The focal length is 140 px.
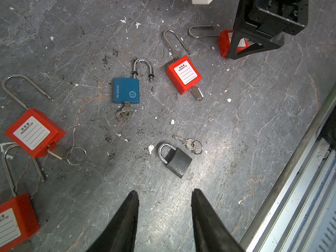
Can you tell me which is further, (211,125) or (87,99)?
(211,125)

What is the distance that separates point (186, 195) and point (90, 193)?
0.449ft

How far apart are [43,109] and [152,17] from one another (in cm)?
22.1

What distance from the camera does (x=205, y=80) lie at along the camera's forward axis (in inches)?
9.80

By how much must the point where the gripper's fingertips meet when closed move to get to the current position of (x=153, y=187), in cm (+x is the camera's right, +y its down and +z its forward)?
(-1.9, 3.7, 11.3)

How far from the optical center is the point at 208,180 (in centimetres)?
22.8

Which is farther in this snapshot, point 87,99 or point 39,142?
point 87,99

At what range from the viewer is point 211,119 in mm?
242

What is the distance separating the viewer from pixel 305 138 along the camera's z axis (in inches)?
11.08

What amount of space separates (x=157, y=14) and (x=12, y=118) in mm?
268

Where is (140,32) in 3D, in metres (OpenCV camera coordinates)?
(-0.048, -0.150, 0.235)

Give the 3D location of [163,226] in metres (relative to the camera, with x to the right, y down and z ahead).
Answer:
(-0.006, 0.132, 0.206)

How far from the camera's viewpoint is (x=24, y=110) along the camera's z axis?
0.187 meters

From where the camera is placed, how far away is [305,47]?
1.023 ft

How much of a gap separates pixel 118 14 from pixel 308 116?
402mm

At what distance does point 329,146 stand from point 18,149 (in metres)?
0.527

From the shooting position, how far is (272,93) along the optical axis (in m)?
0.276

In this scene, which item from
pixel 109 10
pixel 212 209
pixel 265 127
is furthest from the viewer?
pixel 265 127

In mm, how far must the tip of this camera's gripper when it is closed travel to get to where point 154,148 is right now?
123

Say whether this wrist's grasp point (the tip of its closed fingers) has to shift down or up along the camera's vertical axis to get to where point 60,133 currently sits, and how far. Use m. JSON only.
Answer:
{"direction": "up", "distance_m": 0.038}

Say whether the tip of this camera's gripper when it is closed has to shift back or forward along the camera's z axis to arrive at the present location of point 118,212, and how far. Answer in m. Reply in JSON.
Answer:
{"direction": "back", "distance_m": 0.019}

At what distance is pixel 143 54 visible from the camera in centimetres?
23.2

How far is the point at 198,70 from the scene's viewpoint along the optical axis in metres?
0.249

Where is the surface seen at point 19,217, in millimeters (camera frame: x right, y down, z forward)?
(-164, 95, 157)

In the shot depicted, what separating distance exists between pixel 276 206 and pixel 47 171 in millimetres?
353

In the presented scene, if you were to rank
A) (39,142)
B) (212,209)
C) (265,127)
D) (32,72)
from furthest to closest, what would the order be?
(265,127) → (32,72) → (39,142) → (212,209)
